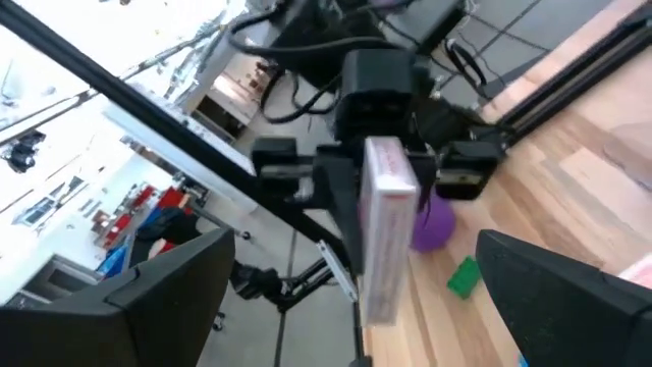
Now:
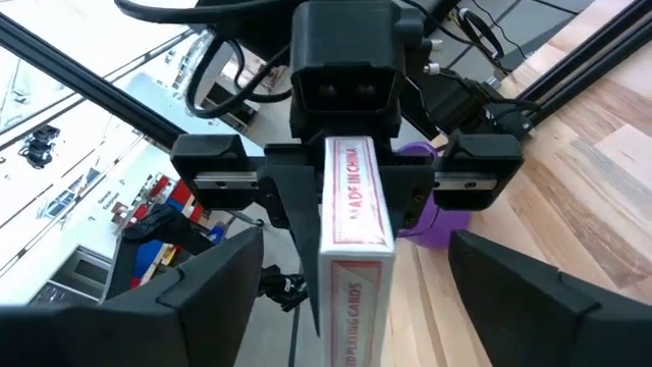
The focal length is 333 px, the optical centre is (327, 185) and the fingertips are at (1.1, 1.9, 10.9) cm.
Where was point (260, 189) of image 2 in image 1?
[313, 175]
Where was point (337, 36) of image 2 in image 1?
[375, 72]
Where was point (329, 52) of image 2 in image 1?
[370, 82]
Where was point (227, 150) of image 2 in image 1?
[288, 148]
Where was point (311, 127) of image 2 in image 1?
[349, 133]
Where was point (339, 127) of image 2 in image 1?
[371, 133]
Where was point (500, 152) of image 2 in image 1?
[485, 153]
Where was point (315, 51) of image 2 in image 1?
[361, 81]
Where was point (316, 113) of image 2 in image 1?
[355, 122]
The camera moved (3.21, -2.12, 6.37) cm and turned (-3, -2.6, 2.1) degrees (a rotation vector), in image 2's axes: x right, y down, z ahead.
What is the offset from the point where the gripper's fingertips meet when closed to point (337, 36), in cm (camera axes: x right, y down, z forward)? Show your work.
In image 1: (375, 72)
Lens distortion: small
Corrected for the turn = (375, 72) rotated by (3, 2.6, -2.1) degrees = (387, 49)
Disparity in x = 387 - 337 = 50 px
Pixels from centre = 387 - 327 = 60 px
Depth = (focal length · move right - pixels from centre · move ahead) / disparity = (333 · 3.21 - 60 · 6.37) / 50 = (1068.93 - 382.2) / 50 = 686.73 / 50 = 13.7 cm
Right of the camera = (x - centre x) · depth / focal length = (337 - 327) · 13.7 / 333 = 0.4 cm
Down from the camera = (y - centre y) · depth / focal length = (36 - 185) · 13.7 / 333 = -6.1 cm
Offset = (right, down, depth) - fingertips = (0.4, -6.1, 13.7) - (1.1, 1.9, 10.9) = (-0.7, -8.0, 2.8) cm
Is that point where the fingertips would close? no
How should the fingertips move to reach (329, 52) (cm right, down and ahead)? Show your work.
In image 1: (370, 82)
Lens distortion: small
Corrected for the turn = (370, 82) rotated by (3, 2.6, -2.1) degrees = (382, 60)
Disparity in x = 382 - 329 = 53 px
Pixels from centre = 382 - 327 = 55 px
Depth = (focal length · move right - pixels from centre · move ahead) / disparity = (333 · 3.21 - 55 · 6.37) / 53 = (1068.93 - 350.35) / 53 = 718.58 / 53 = 13.6 cm
Right of the camera = (x - centre x) · depth / focal length = (329 - 327) · 13.6 / 333 = 0.1 cm
Down from the camera = (y - centre y) · depth / focal length = (52 - 185) · 13.6 / 333 = -5.4 cm
Offset = (right, down, depth) - fingertips = (0.1, -5.4, 13.6) - (1.1, 1.9, 10.9) = (-1.0, -7.3, 2.7) cm
Is that point where the fingertips would close? no
